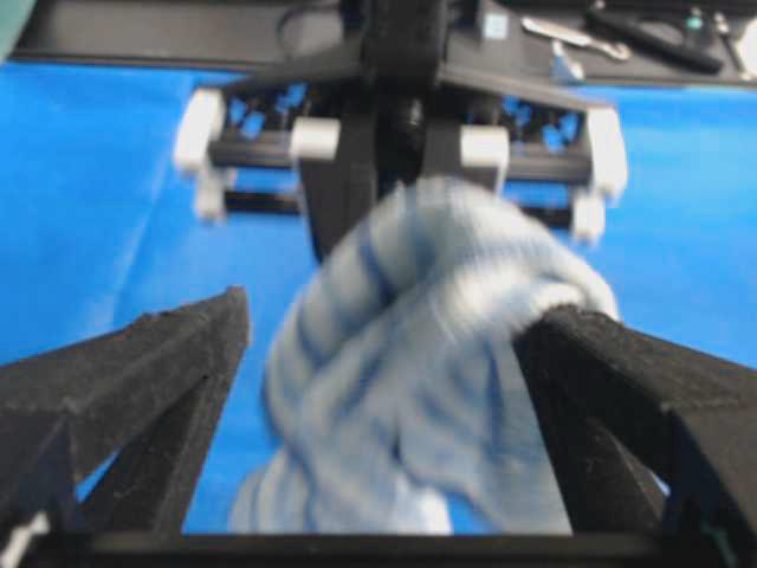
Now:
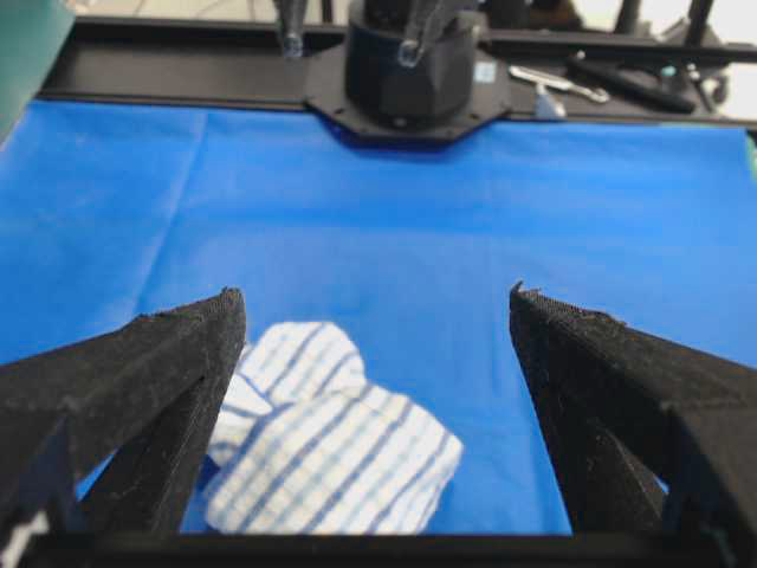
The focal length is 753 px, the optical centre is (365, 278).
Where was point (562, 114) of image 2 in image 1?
[580, 75]
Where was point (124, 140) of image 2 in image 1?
[103, 108]
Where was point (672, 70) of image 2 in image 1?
[698, 22]
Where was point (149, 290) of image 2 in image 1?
[130, 284]
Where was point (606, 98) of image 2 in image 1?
[626, 56]
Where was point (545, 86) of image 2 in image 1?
[562, 42]
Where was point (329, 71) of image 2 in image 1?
[325, 27]
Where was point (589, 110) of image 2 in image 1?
[609, 70]
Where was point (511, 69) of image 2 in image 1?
[524, 21]
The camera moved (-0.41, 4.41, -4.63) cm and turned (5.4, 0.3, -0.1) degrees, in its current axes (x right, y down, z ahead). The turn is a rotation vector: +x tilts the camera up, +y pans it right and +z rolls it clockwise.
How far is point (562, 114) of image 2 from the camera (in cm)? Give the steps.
In image 1: (580, 75)
Lens distortion: small
Without the rotation = (580, 75) rotated by (-5.4, -0.3, 0.1) degrees = (572, 150)
Parallax in y = 150 − 114 = 36 px
Pixels from centre = 150 − 278 = -128 px
Depth = (focal length × move down − pixels from centre × move ahead) / parallax = (753 × 4.41 − (-128) × (-4.63)) / 36 = (3320.73 − 592.64) / 36 = 2728.09 / 36 = 75.8 cm
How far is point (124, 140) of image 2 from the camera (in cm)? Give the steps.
In image 1: (103, 108)
Lens distortion: small
Without the rotation = (103, 108) rotated by (-5.4, -0.3, 0.1) degrees = (103, 181)
Parallax in y = 181 − 140 = 41 px
Pixels from centre = 181 − 278 = -97 px
Depth = (focal length × move down − pixels from centre × move ahead) / parallax = (753 × 4.41 − (-97) × (-4.63)) / 41 = (3320.73 − 449.11) / 41 = 2871.62 / 41 = 70.0 cm
